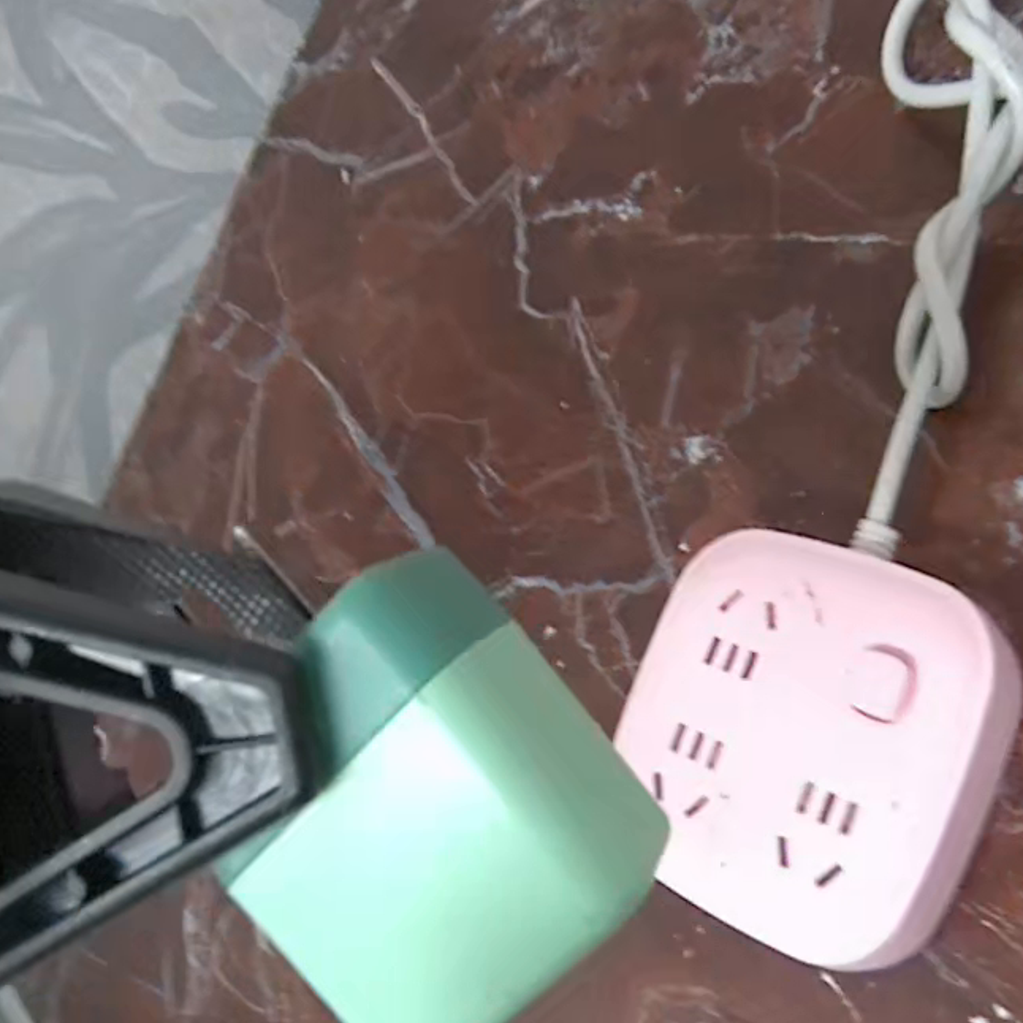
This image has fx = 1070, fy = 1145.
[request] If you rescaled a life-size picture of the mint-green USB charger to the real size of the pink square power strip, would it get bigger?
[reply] yes
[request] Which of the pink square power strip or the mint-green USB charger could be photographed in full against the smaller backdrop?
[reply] the mint-green USB charger
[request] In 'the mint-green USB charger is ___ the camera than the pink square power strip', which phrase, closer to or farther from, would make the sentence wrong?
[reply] farther from
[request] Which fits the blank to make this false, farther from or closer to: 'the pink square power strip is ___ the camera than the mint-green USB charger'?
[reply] closer to
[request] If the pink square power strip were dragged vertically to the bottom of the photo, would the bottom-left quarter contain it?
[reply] no
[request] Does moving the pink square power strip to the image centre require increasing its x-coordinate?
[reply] no
